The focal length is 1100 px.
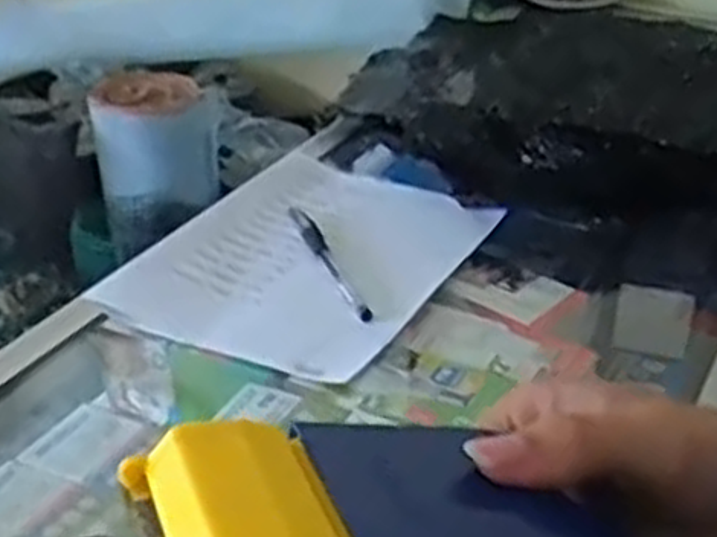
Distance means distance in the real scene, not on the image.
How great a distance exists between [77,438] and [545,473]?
0.470m

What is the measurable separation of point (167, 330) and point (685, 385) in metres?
0.431

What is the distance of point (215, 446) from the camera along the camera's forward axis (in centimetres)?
23.8

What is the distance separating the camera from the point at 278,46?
1462 mm

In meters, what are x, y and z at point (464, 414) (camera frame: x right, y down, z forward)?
(0.058, 0.079, 0.591)

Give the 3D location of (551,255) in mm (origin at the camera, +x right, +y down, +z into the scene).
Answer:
(153, -10, 870)

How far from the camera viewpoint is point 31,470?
63.9 centimetres

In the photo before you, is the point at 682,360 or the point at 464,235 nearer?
the point at 464,235

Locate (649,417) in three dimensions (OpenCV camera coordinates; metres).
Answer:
(0.072, 0.037, 0.269)

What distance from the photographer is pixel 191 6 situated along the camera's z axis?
147.2 cm

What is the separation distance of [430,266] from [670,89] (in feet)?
0.938

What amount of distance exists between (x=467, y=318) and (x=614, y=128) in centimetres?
19.4

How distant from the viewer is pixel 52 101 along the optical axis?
1.454m

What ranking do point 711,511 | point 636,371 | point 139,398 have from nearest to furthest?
point 711,511 < point 139,398 < point 636,371

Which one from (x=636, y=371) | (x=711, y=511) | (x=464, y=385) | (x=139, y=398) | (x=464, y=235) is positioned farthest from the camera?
(x=636, y=371)

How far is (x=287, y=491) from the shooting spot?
0.744 ft

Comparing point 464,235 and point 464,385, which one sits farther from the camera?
point 464,235

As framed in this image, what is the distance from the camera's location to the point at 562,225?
2.813 feet

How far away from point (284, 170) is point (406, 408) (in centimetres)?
30.1

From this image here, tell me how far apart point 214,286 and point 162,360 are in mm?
68

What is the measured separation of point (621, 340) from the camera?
2.768 ft

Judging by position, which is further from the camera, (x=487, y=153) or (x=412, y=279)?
(x=487, y=153)

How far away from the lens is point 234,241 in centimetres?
74.3
